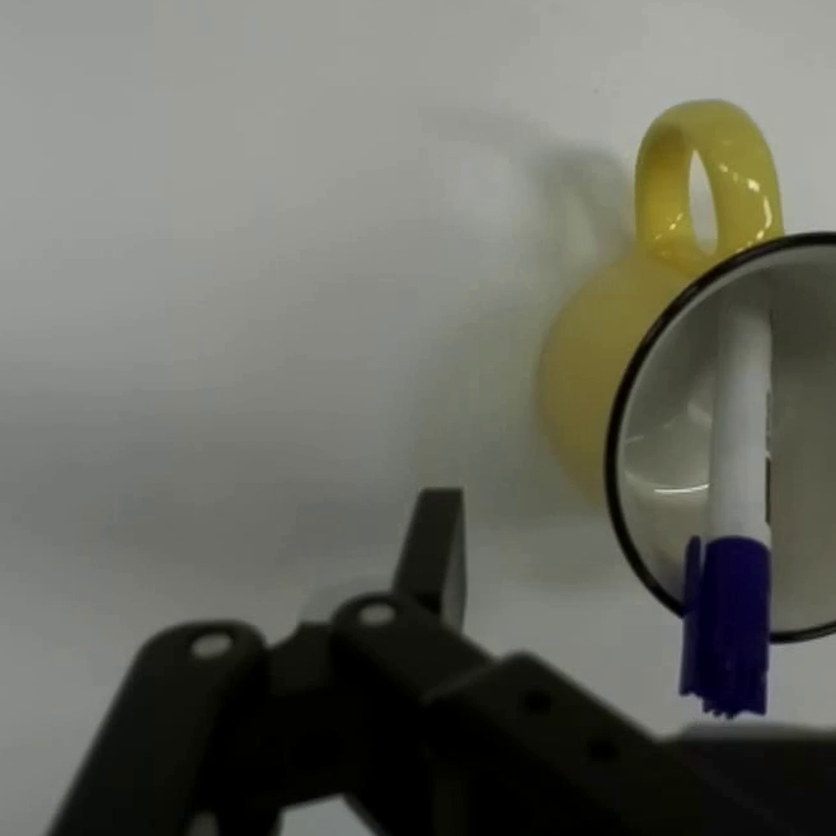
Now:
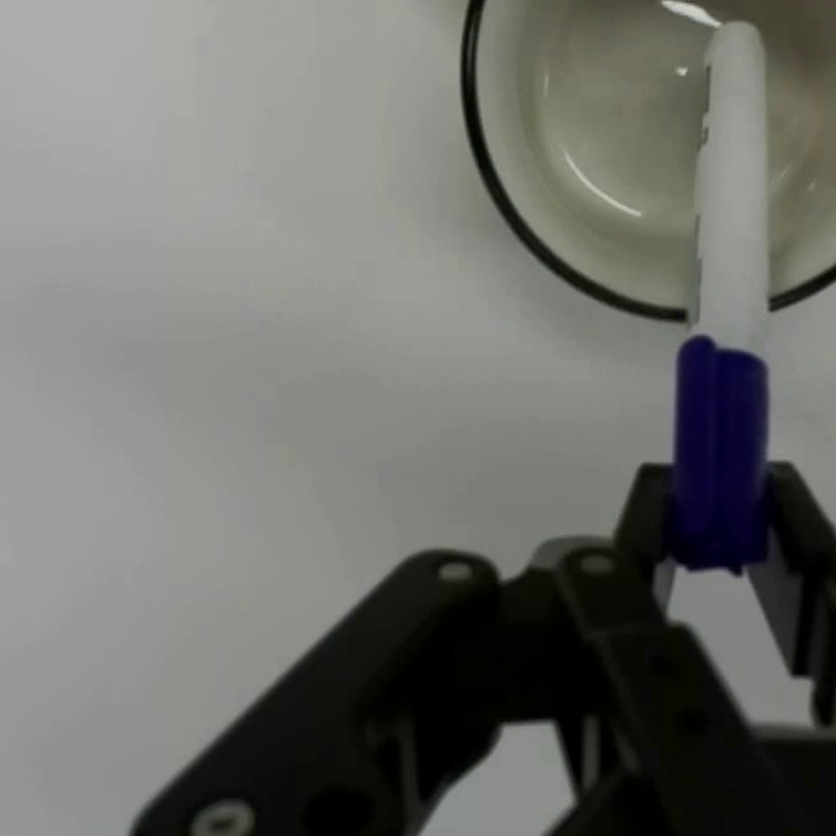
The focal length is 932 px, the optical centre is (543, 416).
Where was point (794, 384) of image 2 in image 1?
hidden
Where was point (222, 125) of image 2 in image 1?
[140, 394]
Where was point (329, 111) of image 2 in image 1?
[259, 369]
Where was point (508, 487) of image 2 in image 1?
hidden
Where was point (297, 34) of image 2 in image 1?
[221, 299]
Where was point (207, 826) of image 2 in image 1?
on the gripper
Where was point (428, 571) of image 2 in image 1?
on the gripper
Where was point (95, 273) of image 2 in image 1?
out of view
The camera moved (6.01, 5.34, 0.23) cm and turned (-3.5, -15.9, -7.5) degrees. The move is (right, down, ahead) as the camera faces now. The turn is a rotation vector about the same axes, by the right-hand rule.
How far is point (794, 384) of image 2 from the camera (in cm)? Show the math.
Same point in image 1: hidden, so can't triangulate
Depth ≈ 28.7 cm
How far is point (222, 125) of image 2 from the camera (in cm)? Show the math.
Same point in image 1: (140, 394)
Lens distortion: small
Corrected for the turn = (140, 394) rotated by (3.5, 15.9, 7.5) degrees = (428, 308)
Disparity in x = 428 - 222 = 206 px
Pixels from centre = 428 - 543 = -115 px
Depth = (focal length · move right - pixels from centre · move ahead) / disparity = (932 · 6.01 - (-115) · 0.23) / 206 = (5601.32 - (-26.45)) / 206 = 5627.77 / 206 = 27.3 cm
